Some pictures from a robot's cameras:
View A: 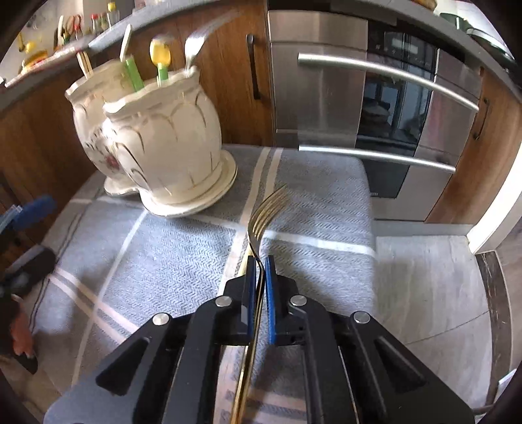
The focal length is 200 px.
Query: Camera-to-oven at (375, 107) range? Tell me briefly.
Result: 35.6 centimetres or so.
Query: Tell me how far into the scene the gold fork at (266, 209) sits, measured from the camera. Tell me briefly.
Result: It's about 16.0 centimetres away.
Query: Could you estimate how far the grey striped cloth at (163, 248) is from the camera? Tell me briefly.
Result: It's 15.9 centimetres away.
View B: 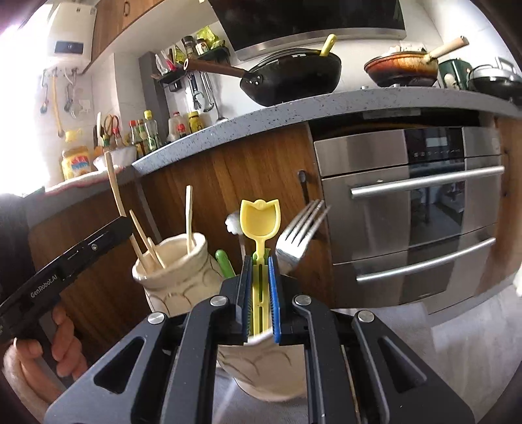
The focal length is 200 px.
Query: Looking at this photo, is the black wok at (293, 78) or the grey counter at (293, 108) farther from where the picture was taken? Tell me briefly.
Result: Looks like the black wok.
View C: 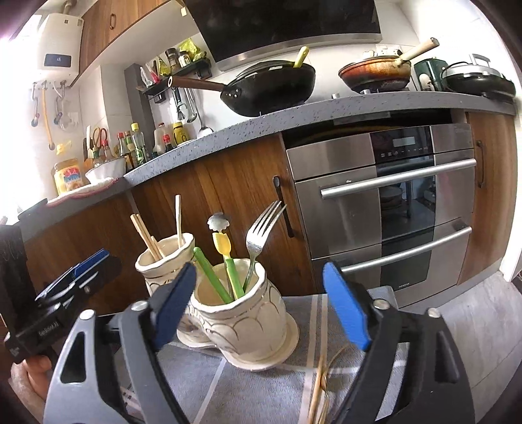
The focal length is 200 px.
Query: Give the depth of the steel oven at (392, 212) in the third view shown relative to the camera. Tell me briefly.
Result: Estimated at 43.1 centimetres.
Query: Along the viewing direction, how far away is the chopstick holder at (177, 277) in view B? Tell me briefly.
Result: Close to 15.0 centimetres.
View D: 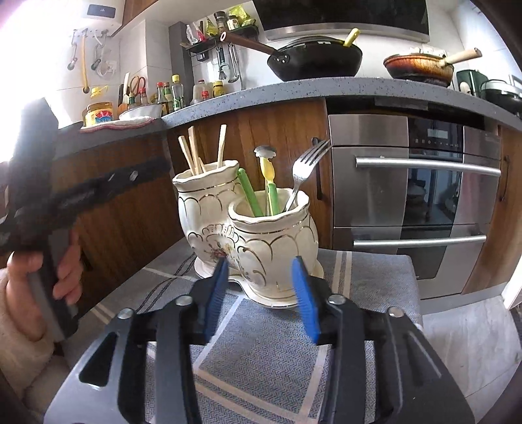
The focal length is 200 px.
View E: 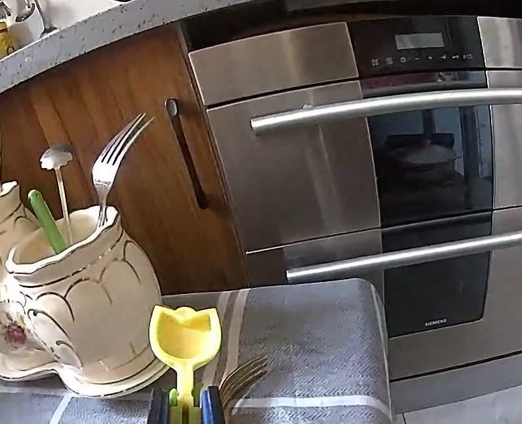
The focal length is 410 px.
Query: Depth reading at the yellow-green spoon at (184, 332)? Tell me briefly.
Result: Estimated at 13.9 centimetres.
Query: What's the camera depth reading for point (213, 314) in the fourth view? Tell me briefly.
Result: Approximately 7.8 centimetres.
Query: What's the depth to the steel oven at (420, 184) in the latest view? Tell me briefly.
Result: 55.9 centimetres.
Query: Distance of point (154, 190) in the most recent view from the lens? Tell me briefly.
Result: 55.2 centimetres from the camera.
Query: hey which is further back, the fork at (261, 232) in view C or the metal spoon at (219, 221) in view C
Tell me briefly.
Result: The metal spoon is deeper.
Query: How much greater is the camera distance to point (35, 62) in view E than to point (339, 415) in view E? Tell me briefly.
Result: The gap is 23.6 centimetres.
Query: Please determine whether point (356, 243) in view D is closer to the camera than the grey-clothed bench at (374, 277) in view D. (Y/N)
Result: N
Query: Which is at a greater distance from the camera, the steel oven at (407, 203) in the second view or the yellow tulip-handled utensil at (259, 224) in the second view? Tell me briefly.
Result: I think the steel oven.
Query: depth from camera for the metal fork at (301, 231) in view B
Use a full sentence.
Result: The camera is 14.8 centimetres from the metal fork at (301, 231) in view B.
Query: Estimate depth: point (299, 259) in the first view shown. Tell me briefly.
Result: Its depth is about 14.1 centimetres.
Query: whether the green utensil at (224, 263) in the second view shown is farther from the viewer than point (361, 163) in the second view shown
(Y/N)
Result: N
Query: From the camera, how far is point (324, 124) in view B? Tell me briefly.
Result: About 37.7 centimetres.
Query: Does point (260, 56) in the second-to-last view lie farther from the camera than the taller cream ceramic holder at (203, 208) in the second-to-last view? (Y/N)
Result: Y
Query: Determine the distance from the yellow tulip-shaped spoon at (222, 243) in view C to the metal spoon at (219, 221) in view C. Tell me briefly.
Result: About 3.0 centimetres, straight-line.
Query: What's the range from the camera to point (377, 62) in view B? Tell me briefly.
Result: I'd estimate 43.8 centimetres.
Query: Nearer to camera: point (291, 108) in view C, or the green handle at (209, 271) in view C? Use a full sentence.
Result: Pretty sure it's the green handle at (209, 271) in view C.
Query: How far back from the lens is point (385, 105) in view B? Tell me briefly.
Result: Point (385, 105) in view B sits about 27.7 centimetres away.
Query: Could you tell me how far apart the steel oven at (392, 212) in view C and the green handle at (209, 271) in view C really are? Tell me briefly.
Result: About 45.7 centimetres apart.
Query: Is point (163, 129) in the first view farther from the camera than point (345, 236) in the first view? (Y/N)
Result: N
